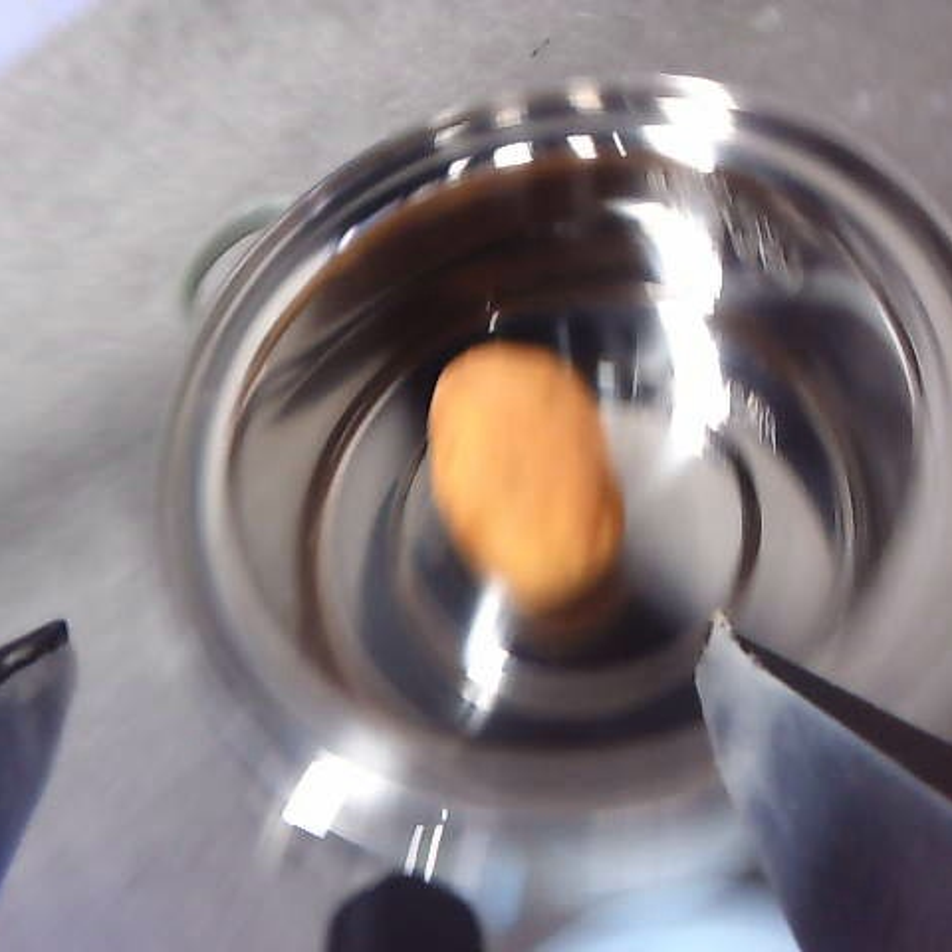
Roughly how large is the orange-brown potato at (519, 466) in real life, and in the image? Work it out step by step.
Real size ≈ 9.3 cm
Opposite edges: (490, 344), (553, 606)
Size in the image = √((553 - 490)² + (606 - 344)²) = 269 px
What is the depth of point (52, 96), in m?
0.61
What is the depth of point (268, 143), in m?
0.53
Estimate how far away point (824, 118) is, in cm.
43.4
